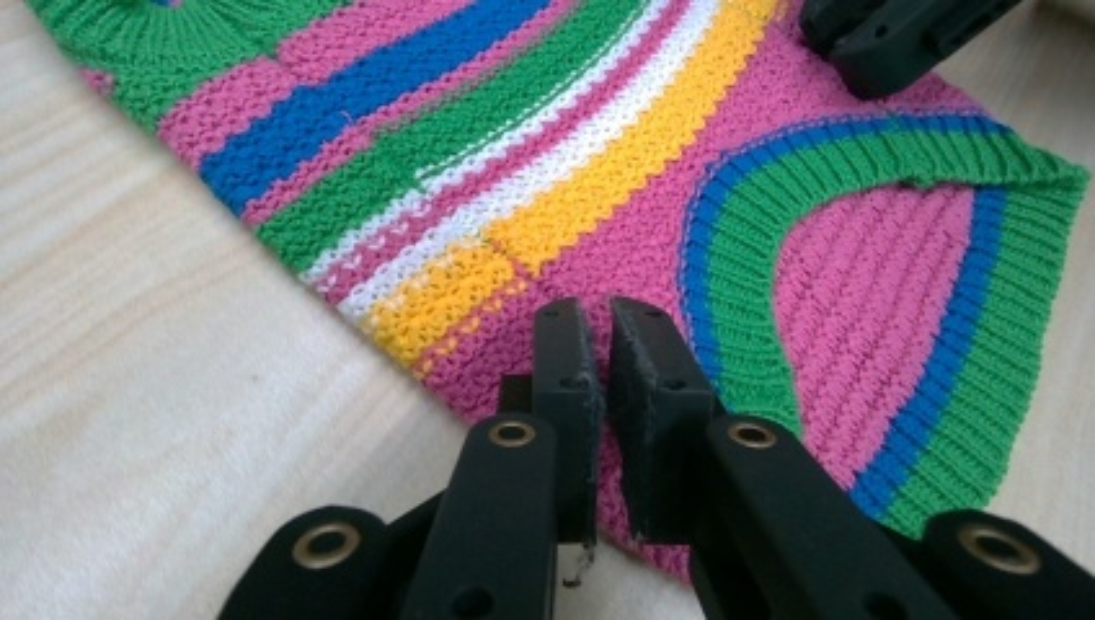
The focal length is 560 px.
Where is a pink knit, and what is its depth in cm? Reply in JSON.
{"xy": [621, 220], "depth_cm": 11.5}
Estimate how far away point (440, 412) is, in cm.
10.4
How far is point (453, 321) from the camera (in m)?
0.098
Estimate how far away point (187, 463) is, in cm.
10.1
